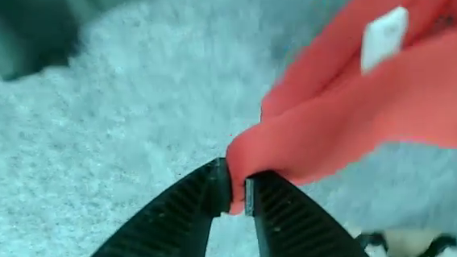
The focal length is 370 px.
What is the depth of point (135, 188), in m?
0.190
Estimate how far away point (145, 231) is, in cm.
9.3
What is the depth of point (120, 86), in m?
0.160
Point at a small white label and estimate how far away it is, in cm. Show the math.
Position in the image: (386, 39)
Edge pixels: (372, 22), (392, 54)
Size in pixels = sqrt((392 - 372)^2 + (54 - 22)^2) = 38 px
True size ≈ 1.5 cm
Depth = focal length * true size / size in pixels = 370 * 1.5 / 38 = 14.6 cm
